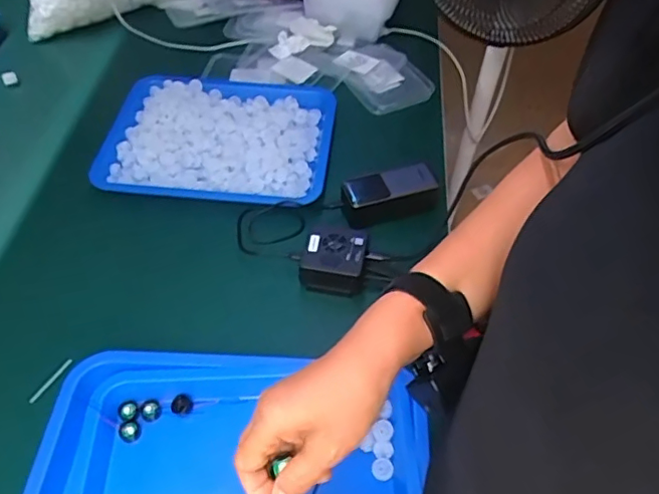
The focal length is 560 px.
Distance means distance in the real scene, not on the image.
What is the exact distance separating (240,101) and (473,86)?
0.50 m

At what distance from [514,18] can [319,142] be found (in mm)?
349

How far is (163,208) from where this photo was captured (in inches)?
30.92

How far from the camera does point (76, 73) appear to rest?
3.210 feet

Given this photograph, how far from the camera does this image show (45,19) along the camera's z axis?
93.9 cm

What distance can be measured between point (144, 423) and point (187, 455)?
0.06 metres

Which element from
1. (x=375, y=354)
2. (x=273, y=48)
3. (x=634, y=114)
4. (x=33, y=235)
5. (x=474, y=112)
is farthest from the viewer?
(x=474, y=112)

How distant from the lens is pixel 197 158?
2.699 feet

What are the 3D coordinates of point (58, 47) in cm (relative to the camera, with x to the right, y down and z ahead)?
(-46.0, -33.9, 97.0)

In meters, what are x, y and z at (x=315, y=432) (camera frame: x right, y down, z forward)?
(-0.009, 0.118, 0.355)

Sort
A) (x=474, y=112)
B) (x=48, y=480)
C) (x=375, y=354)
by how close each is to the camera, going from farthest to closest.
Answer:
(x=474, y=112) → (x=48, y=480) → (x=375, y=354)

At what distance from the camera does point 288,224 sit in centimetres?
77.9

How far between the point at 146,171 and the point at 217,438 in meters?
0.40

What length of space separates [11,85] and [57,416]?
0.59 metres

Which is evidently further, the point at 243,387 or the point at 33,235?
the point at 33,235

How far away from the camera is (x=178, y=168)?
2.639 feet

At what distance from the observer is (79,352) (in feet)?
2.33

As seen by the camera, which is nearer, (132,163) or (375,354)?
(375,354)

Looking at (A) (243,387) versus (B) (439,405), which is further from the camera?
(A) (243,387)

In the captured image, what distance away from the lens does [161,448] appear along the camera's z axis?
1.929 feet

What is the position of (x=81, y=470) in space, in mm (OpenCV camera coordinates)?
(-246, 222, 555)

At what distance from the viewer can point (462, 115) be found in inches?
46.64

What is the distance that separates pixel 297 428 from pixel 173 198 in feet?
1.68
